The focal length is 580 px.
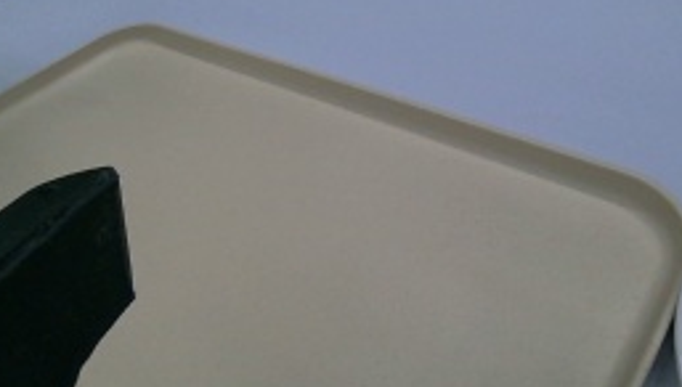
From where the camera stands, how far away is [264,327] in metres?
0.220

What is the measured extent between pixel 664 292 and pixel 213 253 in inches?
6.87

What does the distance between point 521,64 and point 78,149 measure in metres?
0.252

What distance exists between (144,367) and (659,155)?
0.231 metres

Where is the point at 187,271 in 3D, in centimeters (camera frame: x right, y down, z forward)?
(-6.5, 3.3, 24.7)

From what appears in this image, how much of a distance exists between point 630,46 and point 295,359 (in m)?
0.250

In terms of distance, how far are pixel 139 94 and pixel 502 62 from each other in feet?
0.721

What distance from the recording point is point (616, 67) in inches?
11.83

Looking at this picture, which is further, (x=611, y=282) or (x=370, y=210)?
(x=370, y=210)

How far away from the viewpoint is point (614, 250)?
21.4 cm

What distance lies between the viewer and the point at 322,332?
0.214 m

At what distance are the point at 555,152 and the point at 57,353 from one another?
0.213 metres

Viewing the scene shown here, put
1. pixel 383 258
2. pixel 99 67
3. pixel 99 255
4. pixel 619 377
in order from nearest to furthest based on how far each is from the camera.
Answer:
pixel 99 255, pixel 619 377, pixel 383 258, pixel 99 67

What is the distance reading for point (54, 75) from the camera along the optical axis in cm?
38.3

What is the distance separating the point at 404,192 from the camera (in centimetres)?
25.6

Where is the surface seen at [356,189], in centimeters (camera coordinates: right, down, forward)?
(0.8, -0.2, 26.4)

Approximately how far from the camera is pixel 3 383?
0.063 metres

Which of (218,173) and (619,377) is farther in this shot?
(218,173)

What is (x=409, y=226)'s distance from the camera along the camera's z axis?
0.242m

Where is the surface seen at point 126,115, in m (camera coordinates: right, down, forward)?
(-0.127, -0.047, 0.343)

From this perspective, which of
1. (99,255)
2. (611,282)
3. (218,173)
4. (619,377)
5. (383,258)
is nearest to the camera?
(99,255)

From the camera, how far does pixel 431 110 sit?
27.5 centimetres

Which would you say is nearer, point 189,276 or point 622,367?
point 622,367
